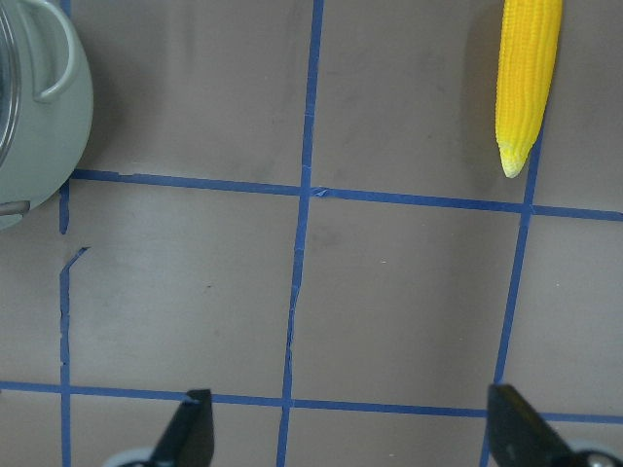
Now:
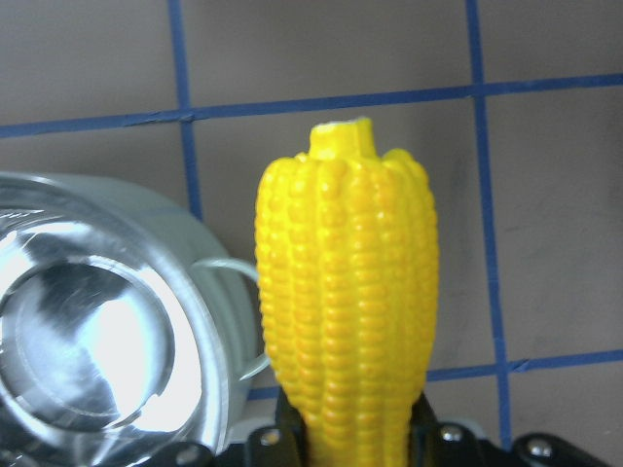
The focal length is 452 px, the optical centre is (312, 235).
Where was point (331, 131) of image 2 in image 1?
out of view
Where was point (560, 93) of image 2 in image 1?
out of view
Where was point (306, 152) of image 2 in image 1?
out of view
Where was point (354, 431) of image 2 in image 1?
out of view
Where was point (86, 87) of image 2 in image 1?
out of view
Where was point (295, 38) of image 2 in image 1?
out of view
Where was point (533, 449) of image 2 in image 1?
on the gripper
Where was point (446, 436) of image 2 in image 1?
on the gripper
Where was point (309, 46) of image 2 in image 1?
out of view
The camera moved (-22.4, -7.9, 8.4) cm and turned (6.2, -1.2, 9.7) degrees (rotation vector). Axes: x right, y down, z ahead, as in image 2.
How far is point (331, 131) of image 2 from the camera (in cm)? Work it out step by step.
Same point in image 1: out of view, so can't triangulate
Depth by eye ≈ 11.6 cm
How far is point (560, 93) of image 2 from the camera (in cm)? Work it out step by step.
Same point in image 1: out of view, so can't triangulate
Depth by eye ≈ 37.9 cm
